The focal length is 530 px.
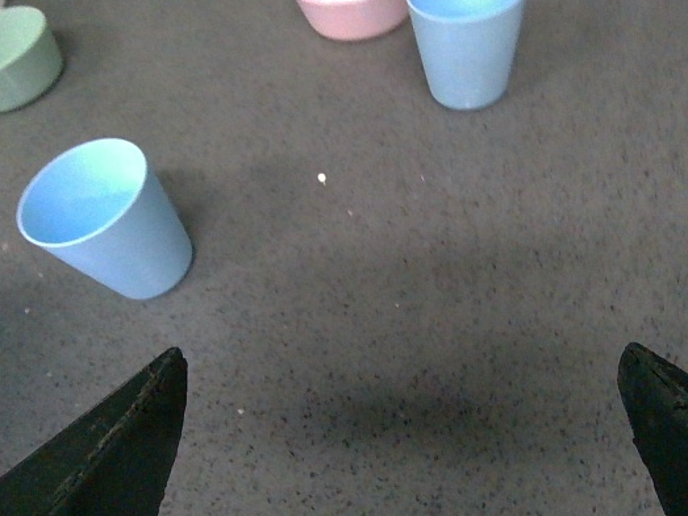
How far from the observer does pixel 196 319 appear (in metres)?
0.323

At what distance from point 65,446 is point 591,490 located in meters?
0.227

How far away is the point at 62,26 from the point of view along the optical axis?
584 mm

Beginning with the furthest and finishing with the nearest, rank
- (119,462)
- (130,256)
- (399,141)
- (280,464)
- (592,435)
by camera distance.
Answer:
(399,141) > (130,256) > (280,464) > (592,435) > (119,462)

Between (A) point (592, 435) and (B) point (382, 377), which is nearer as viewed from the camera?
(A) point (592, 435)

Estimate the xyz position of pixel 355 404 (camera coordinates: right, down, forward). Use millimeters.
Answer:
(6, 76, 272)

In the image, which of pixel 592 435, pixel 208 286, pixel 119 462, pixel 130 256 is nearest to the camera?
pixel 119 462

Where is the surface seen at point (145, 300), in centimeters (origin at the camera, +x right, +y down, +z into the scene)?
(-12.7, 2.7, 33.9)

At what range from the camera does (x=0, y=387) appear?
12.83 inches

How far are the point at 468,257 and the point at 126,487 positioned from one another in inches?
9.97

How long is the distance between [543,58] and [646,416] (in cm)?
36.3

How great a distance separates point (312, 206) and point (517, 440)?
19.3cm

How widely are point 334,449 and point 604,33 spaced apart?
14.27 inches

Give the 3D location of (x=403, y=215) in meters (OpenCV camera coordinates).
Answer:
(0.038, -0.027, 0.334)

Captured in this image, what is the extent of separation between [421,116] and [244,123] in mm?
143

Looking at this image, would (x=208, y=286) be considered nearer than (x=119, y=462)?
No

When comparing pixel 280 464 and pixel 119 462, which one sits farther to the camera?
pixel 280 464

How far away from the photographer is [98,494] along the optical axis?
2.83 inches

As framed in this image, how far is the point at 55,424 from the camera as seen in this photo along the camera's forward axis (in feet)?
0.997

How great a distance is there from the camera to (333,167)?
0.371 m

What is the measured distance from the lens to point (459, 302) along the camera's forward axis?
0.959ft

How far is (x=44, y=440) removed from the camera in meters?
0.300

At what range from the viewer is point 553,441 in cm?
24.2
